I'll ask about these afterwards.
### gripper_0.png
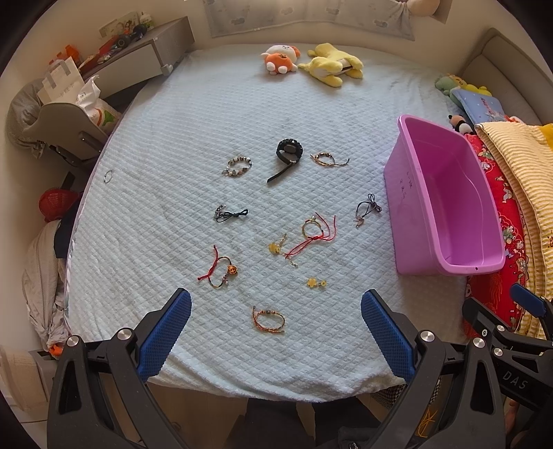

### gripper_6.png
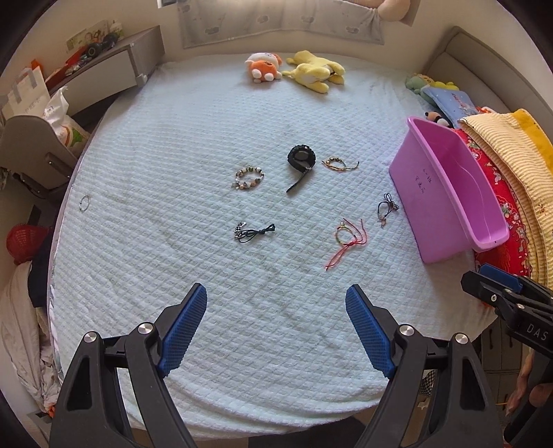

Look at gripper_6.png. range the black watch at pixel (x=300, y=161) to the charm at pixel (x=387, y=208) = 25.1 cm
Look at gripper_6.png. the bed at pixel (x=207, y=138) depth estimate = 52.7 cm
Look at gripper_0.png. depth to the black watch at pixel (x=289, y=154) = 53.8 cm
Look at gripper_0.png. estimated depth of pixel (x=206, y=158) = 54.7 cm
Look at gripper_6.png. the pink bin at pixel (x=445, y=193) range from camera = 31.9 cm
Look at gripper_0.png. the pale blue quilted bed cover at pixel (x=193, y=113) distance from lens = 61.6 cm
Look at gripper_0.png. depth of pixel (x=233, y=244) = 46.2 cm
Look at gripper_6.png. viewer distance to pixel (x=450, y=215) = 31.5 cm
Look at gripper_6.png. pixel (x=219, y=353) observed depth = 32.6 cm
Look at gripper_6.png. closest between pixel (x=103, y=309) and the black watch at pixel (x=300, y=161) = pixel (x=103, y=309)
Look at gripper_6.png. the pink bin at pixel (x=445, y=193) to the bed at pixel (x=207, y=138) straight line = 59.8 cm
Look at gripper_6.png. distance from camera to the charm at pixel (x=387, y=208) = 48.2 cm
